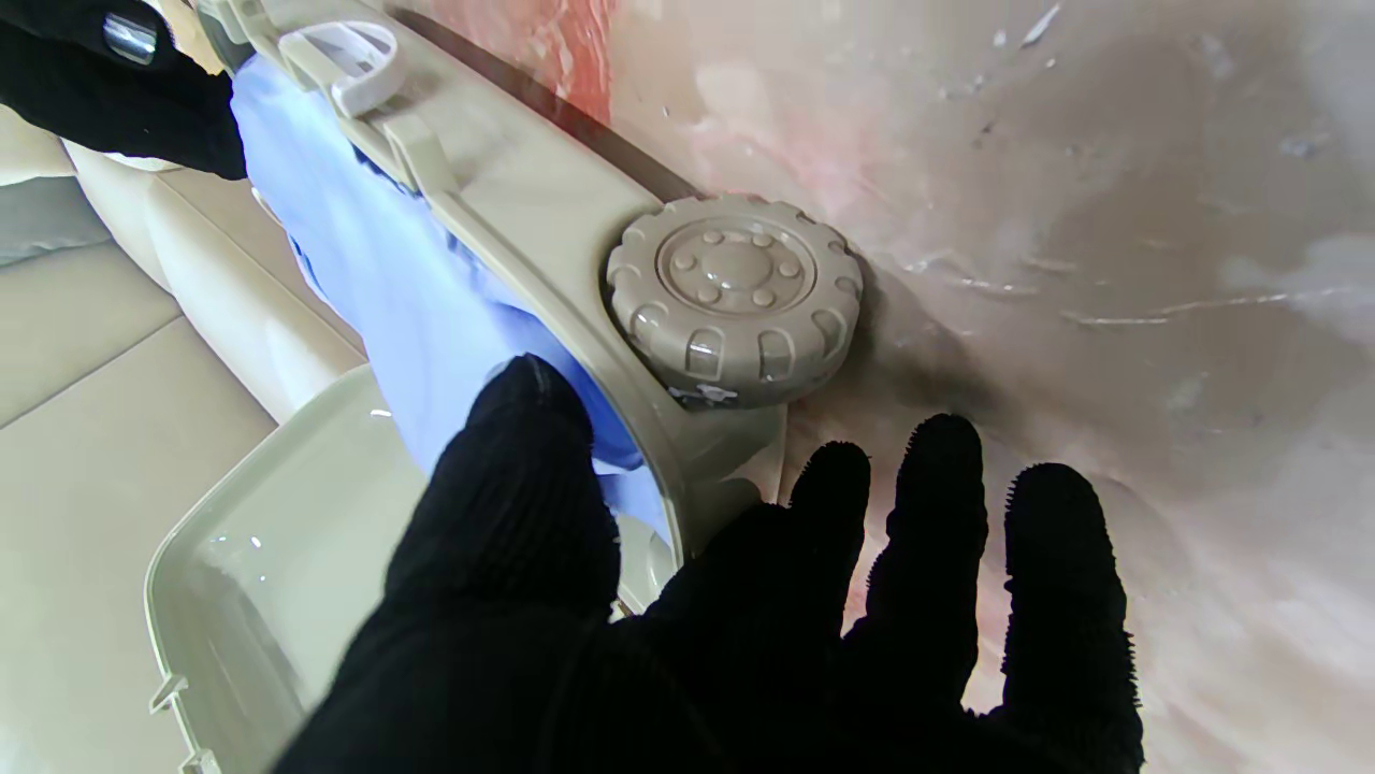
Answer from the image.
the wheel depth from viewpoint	113 mm.
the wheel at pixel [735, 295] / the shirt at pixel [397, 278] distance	94 mm.
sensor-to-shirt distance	151 mm.
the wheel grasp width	51 mm.
